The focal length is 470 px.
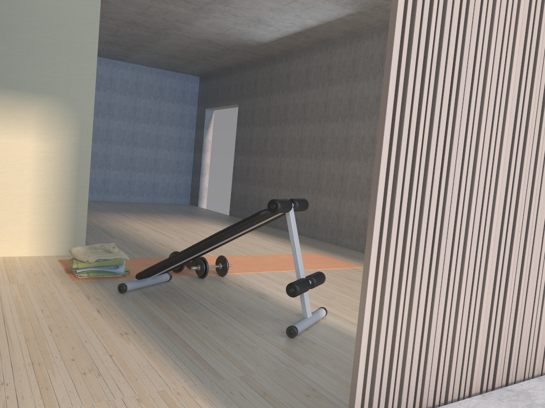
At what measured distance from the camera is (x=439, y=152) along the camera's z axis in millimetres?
1302

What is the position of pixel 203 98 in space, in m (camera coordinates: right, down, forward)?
(-1.45, -2.24, 9.96)

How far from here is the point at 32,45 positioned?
383cm

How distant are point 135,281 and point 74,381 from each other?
138cm

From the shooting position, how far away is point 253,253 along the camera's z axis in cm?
506

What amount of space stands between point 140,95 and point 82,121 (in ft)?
18.8

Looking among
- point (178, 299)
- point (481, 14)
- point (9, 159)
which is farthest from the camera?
point (9, 159)

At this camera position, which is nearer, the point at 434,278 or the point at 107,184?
the point at 434,278

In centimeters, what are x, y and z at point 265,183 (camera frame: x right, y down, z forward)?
(-12, -35, 776)

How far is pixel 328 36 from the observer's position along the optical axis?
250 inches

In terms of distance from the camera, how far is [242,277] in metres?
3.94

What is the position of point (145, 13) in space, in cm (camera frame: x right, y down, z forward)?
(-163, -245, 606)

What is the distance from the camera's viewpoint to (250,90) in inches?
326

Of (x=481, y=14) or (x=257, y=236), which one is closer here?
(x=481, y=14)

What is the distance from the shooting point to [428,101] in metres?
1.26

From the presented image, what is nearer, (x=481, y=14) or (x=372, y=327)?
(x=372, y=327)

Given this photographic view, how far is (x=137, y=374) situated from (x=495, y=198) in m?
1.55

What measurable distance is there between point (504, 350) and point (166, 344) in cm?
153

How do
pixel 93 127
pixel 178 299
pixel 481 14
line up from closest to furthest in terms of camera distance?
1. pixel 481 14
2. pixel 178 299
3. pixel 93 127

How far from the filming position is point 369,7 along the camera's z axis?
16.8ft

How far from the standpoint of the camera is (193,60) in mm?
8566

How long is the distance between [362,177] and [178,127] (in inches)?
212

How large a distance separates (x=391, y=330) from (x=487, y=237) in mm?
460
